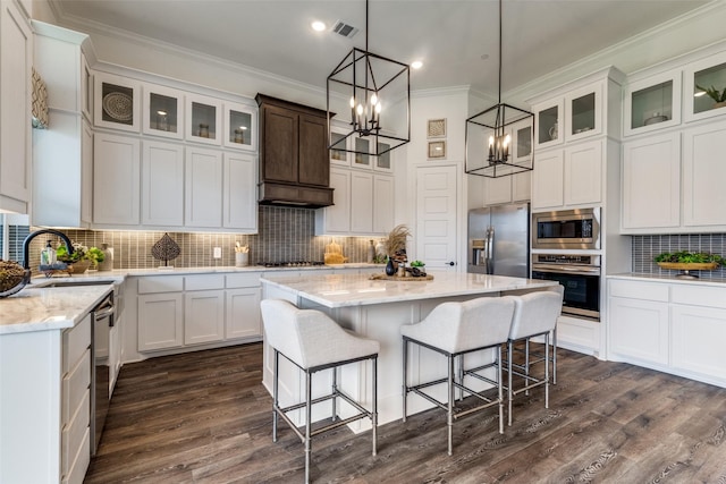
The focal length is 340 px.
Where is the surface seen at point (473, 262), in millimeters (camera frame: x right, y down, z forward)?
(1537, 284, 4770)

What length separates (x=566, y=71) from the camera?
4.46 meters

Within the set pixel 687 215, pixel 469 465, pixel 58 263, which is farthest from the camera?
pixel 687 215

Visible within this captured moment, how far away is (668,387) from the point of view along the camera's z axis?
289 centimetres

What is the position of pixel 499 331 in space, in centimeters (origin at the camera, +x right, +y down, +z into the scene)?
(85, 56, 214)

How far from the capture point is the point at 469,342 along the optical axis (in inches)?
79.0

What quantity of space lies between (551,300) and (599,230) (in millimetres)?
1678

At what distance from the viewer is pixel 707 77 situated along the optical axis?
125 inches

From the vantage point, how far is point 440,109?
16.6ft

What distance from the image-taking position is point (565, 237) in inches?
151

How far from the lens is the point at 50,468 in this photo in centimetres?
129

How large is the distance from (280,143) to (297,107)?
0.55m

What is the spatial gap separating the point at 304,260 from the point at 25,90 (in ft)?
11.1

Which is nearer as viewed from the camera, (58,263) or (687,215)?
(58,263)

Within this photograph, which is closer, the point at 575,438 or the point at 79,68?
the point at 575,438

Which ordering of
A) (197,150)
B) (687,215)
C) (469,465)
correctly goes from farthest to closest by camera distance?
(197,150) > (687,215) > (469,465)

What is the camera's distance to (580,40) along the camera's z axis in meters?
3.87

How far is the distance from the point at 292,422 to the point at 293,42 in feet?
12.7

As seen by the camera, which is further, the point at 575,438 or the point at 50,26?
the point at 50,26

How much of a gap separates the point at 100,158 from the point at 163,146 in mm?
589

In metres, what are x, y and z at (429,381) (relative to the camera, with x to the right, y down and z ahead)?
(0.48, 1.01, 2.47)

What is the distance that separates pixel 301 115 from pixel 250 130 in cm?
68

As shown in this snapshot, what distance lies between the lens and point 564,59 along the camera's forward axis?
427cm
